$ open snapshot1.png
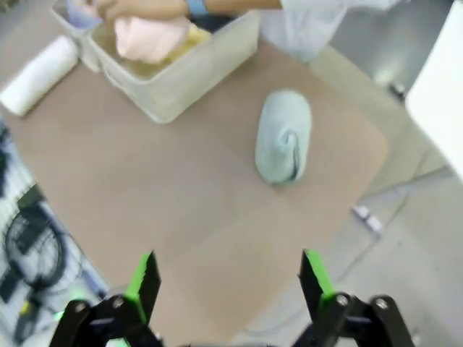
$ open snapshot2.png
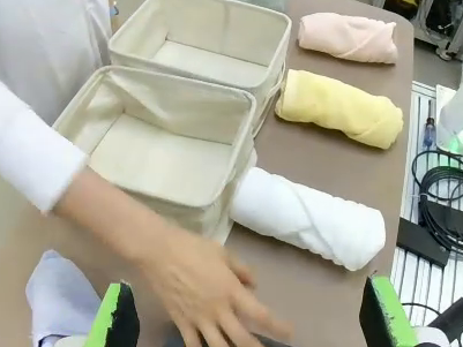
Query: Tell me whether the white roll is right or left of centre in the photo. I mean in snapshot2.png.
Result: right
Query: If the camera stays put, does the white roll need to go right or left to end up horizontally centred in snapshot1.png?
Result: right
